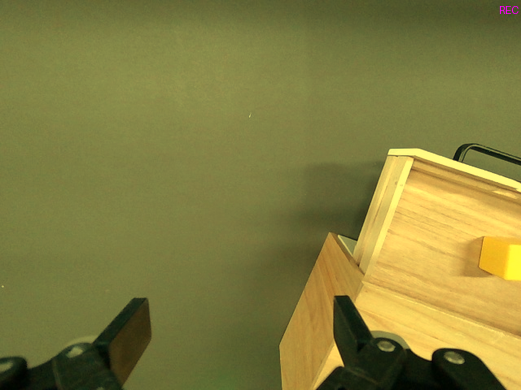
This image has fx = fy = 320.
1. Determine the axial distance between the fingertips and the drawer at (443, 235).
28.4 centimeters.
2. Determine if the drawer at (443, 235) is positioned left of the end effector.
No.
